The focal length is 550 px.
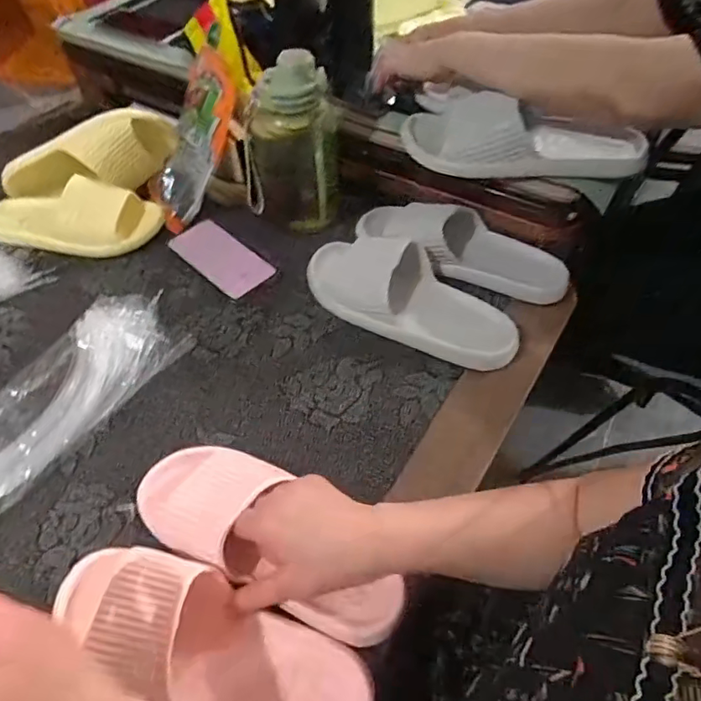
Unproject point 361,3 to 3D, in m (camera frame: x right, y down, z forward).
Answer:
(0.018, -0.562, 0.893)

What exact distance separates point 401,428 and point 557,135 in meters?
0.397

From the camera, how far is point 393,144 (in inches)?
29.88

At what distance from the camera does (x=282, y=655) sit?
0.423 metres

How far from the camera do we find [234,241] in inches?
29.44

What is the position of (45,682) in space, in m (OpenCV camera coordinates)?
(-0.168, 0.183, 0.304)

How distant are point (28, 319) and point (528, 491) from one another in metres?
0.610

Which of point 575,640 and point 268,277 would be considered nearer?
point 575,640

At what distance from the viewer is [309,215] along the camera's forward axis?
2.571 feet

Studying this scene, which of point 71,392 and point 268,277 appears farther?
point 268,277

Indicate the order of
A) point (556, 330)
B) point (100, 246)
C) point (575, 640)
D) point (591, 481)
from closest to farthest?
point (575, 640)
point (591, 481)
point (556, 330)
point (100, 246)

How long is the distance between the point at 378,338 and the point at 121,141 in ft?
1.539

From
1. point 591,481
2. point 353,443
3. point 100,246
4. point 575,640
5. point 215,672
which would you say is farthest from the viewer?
point 100,246

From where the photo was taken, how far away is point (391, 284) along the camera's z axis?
0.641 meters

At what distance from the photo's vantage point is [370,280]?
65.5 centimetres

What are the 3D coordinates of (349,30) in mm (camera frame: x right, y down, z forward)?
(-2, -562, 968)

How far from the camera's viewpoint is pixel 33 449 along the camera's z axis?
55.4 cm

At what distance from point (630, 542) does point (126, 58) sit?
1.025 meters

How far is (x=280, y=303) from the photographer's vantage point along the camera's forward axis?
2.239 feet

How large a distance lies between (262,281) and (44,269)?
0.297 m

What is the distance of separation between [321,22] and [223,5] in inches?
11.27

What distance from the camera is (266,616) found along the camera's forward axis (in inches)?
17.16

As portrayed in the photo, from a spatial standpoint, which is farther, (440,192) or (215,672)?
(440,192)
